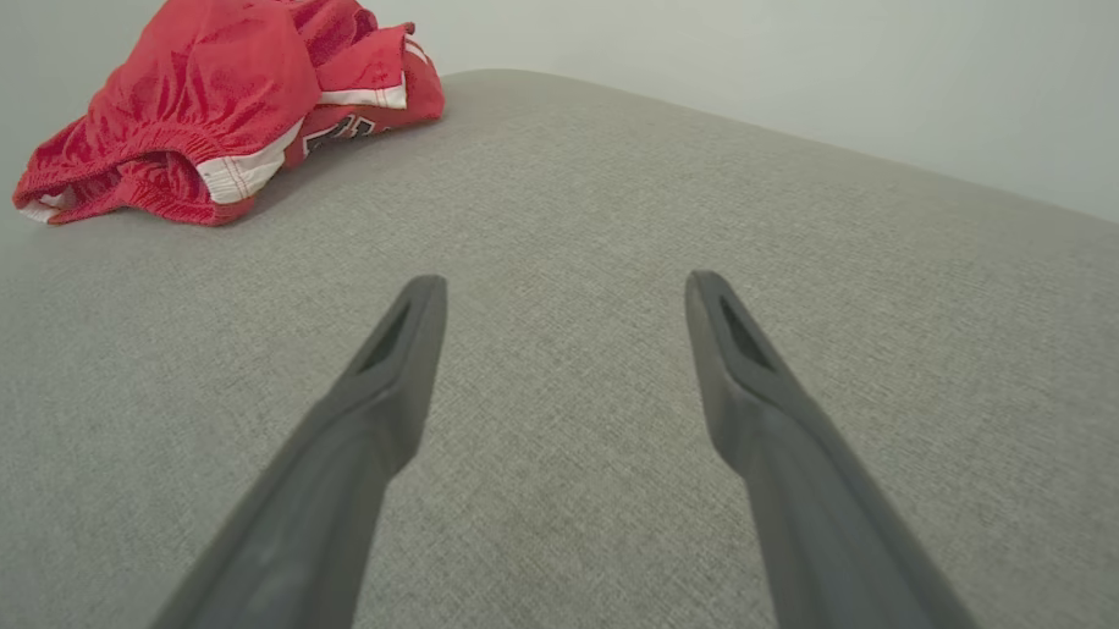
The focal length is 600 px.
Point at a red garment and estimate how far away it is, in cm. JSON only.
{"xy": [252, 78], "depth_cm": 33.7}
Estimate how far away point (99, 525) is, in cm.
19.6
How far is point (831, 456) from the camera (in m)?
0.073
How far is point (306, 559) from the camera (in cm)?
6.5
